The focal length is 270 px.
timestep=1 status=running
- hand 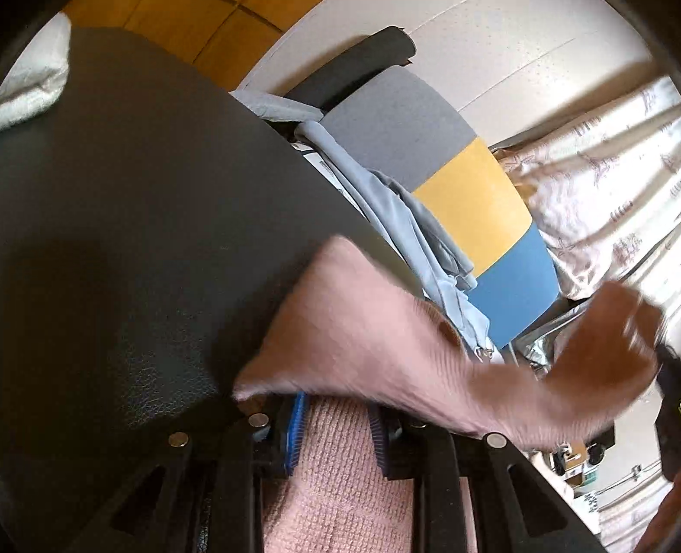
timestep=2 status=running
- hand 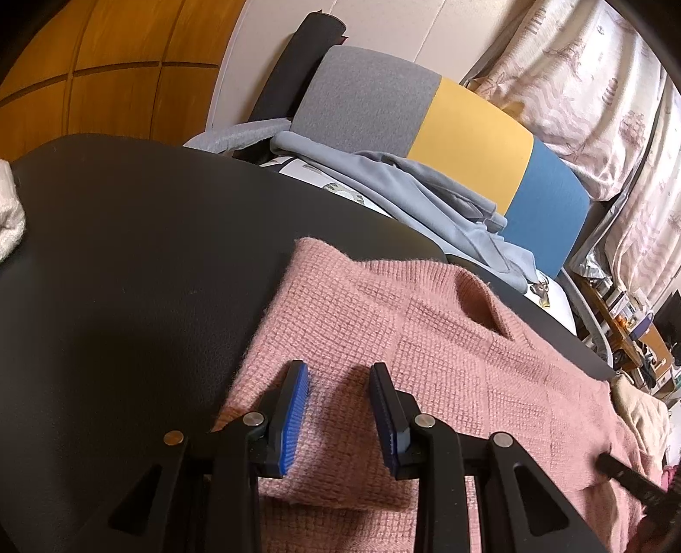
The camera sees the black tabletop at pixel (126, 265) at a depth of 5 in.
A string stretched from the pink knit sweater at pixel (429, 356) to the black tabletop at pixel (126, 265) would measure 8 in.
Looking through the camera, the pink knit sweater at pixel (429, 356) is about 6 in away.
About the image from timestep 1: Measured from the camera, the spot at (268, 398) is 4 in away.
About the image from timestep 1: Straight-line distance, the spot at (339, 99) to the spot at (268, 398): 36 in.
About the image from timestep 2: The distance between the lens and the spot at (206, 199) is 9 in.
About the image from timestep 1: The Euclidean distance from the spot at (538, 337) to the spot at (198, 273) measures 59 in.
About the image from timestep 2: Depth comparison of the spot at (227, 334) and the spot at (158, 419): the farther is the spot at (227, 334).
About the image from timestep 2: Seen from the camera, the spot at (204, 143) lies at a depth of 16 in.
